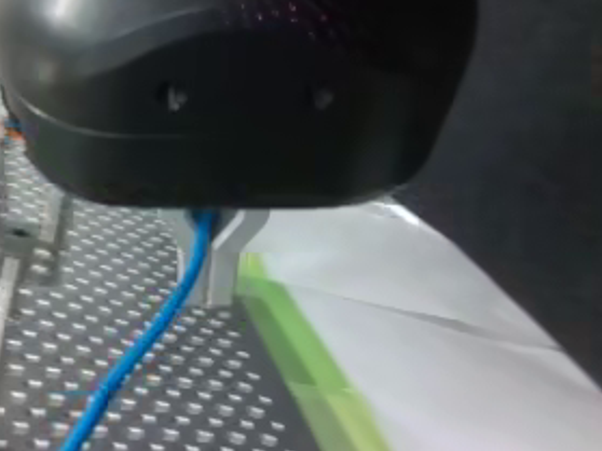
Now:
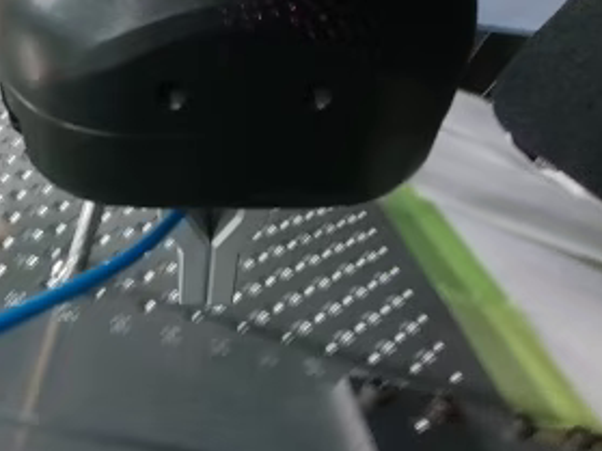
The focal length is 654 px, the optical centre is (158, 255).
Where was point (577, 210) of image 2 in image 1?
[409, 253]
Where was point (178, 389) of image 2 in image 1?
out of view
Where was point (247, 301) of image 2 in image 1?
[131, 444]
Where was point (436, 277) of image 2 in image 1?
[288, 373]
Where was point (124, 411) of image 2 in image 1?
out of view
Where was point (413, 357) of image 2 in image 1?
out of view
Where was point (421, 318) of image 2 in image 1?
[278, 426]
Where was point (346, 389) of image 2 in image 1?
out of view
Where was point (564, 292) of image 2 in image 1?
[395, 360]
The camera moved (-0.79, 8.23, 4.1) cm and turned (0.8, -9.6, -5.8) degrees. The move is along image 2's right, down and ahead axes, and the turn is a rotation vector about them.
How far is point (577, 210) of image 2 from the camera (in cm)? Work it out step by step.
In image 1: (409, 253)
Lens distortion: small
With the camera's turn undone = (409, 253) rotated by (-0.8, 9.6, 5.8) degrees = (543, 296)
Parallax in y = 296 - 210 = 86 px
Pixels from centre = 296 - 255 = 41 px
Depth = (focal length * move down - pixels from centre * move ahead) / parallax = (654 * 8.23 - 41 * 4.1) / 86 = (5382.42 - 168.1) / 86 = 5214.32 / 86 = 60.6 cm
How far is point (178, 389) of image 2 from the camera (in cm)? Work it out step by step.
In image 1: out of view, so can't triangulate
Depth by eye ≈ 22.7 cm
